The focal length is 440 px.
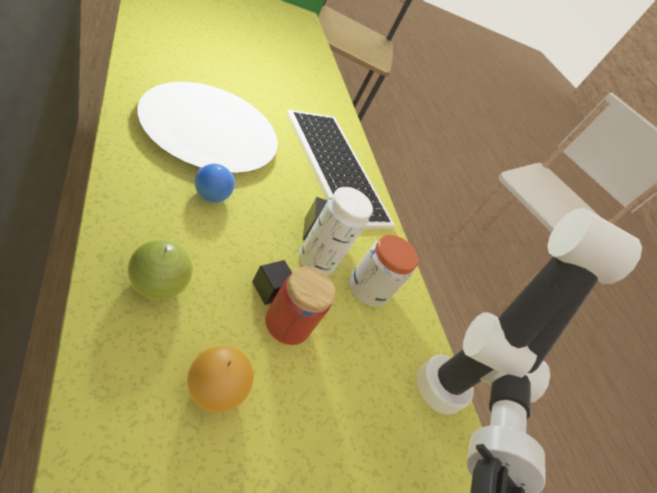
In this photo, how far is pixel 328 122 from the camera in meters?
1.061

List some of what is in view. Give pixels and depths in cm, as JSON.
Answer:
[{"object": "jar", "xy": [300, 306], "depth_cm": 57.7}, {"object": "ball", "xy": [214, 182], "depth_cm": 71.6}, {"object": "keyboard", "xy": [336, 162], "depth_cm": 96.8}, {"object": "cube", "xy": [270, 279], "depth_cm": 65.0}]

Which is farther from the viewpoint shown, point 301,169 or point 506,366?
point 301,169

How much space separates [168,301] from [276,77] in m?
0.734

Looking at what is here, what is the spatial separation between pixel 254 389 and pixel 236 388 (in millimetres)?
81

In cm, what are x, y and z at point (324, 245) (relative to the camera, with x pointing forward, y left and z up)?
(69.7, 0.6, 0.2)

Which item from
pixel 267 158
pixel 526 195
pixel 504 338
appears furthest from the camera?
pixel 526 195

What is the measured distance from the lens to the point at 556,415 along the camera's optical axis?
1.722 metres

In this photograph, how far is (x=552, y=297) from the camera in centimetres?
53.9

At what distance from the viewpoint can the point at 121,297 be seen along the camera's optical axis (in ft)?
1.925

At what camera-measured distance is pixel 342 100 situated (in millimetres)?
1200

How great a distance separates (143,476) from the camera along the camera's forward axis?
47.0 cm

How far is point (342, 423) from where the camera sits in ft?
1.974

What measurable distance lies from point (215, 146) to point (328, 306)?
439 millimetres

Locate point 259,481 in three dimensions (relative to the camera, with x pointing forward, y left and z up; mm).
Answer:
(513, 81, -274)

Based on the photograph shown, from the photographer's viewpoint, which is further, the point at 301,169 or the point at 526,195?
the point at 526,195

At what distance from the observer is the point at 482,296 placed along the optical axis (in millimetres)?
2009

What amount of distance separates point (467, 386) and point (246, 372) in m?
0.331
